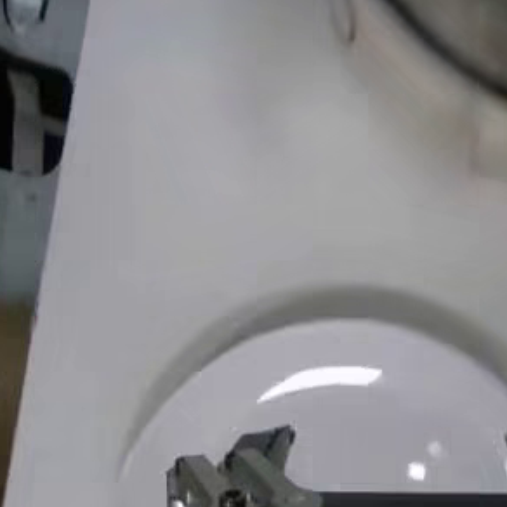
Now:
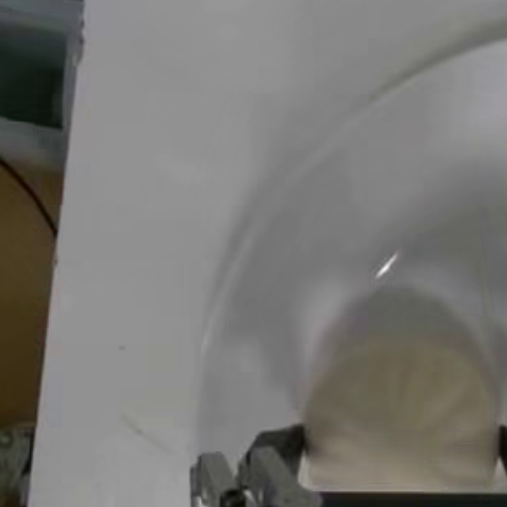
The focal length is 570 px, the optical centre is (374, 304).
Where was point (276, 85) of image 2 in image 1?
[157, 339]
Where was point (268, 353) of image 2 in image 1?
[152, 501]
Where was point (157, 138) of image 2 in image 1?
[83, 370]
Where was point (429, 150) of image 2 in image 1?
[245, 380]
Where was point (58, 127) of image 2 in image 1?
out of view
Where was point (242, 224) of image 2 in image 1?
[136, 421]
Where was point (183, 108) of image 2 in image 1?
[99, 353]
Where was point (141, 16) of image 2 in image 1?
[74, 300]
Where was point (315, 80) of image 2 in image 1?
[180, 336]
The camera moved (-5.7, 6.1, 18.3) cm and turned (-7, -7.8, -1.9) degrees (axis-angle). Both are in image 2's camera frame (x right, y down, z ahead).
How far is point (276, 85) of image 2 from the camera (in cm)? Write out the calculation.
Match in image 1: (157, 339)
Lens distortion: small
Corrected for the turn = (157, 339) rotated by (7, 7.8, 1.9) degrees = (242, 263)
Shift in y = 263 - 85 = 178 px
Pixels from centre = 263 - 304 = -41 px
Depth = (focal length · move down - pixels from centre · move ahead) / shift = (570 · 6.1 - (-41) · 18.3) / 178 = (3477 - (-750.3)) / 178 = 4227.3 / 178 = 23.7 cm
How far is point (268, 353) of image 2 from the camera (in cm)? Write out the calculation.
Match in image 1: (152, 501)
Lens distortion: small
Corrected for the turn = (152, 501) rotated by (7, 7.8, 1.9) degrees = (238, 414)
Shift in y = 414 - 353 = 61 px
Pixels from centre = 414 - 304 = 110 px
Depth = (focal length · move down - pixels from centre · move ahead) / shift = (570 · 6.1 - 110 · 18.3) / 61 = (3477 - 2013) / 61 = 1464 / 61 = 24.0 cm
